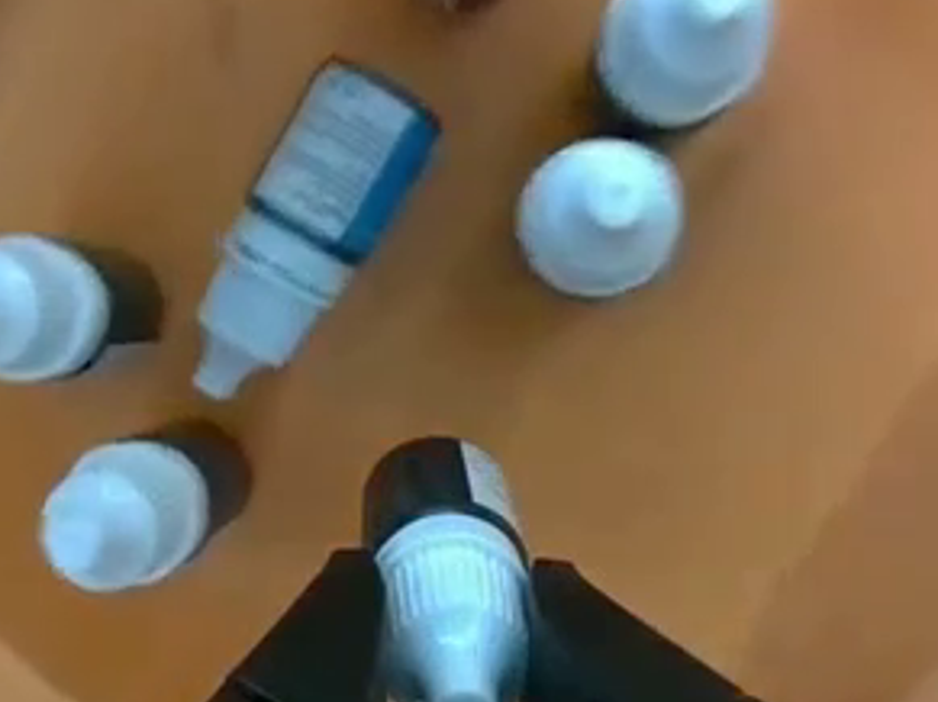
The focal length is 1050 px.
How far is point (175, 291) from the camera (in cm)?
15.7
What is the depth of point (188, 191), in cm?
15.5
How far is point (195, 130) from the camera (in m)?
0.15
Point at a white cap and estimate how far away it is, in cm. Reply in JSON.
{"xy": [684, 43], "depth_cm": 10.6}
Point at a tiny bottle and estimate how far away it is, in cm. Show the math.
Location: (156, 491)
Endpoints: (124, 442), (168, 574)
Size in pixels = √((168 − 124)² + (574 − 442)²) = 139 px
Actual size ≈ 1.7 cm
Depth = focal length × actual size ÷ size in pixels = 1050 × 1.7 ÷ 139 = 12.8 cm
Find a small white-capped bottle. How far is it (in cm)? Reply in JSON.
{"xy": [443, 536], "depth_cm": 10.2}
